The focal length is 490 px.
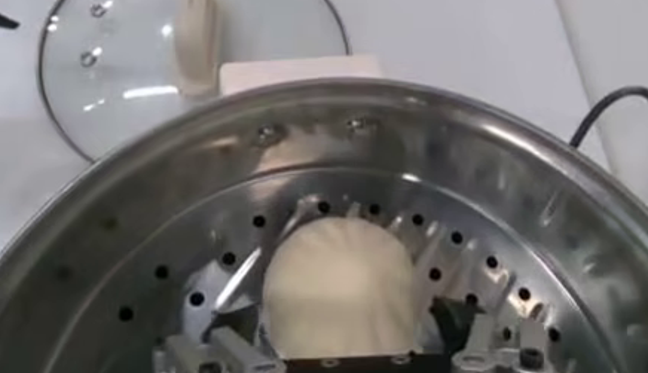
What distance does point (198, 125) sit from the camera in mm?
197

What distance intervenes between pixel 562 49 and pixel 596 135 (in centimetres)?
10.4

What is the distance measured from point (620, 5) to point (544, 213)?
0.467 metres

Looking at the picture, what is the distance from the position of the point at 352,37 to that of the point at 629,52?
0.311 m

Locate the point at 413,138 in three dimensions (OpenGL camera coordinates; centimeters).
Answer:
(4.2, 2.2, -23.1)

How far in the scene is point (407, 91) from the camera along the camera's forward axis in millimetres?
212

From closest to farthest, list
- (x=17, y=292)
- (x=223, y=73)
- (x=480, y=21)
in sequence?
(x=17, y=292)
(x=223, y=73)
(x=480, y=21)

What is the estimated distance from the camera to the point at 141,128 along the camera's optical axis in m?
0.420

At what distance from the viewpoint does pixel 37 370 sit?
19.3 centimetres

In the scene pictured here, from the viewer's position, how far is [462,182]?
0.246m

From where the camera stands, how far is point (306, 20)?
1.583ft

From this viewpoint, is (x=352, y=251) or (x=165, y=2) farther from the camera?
(x=165, y=2)

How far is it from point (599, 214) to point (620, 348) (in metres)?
0.065

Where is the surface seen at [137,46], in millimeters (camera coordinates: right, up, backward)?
(-171, 128, -451)

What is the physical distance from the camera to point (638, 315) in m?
0.208

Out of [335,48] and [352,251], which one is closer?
[352,251]

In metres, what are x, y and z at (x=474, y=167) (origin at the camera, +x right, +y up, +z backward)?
(0.071, 0.009, -0.232)

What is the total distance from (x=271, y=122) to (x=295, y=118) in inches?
0.43

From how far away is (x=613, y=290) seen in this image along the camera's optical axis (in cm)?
21.5

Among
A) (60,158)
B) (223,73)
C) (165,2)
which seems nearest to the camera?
(223,73)

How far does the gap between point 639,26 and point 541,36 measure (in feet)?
0.425

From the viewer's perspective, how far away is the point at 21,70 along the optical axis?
1.436ft

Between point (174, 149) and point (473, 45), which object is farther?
point (473, 45)
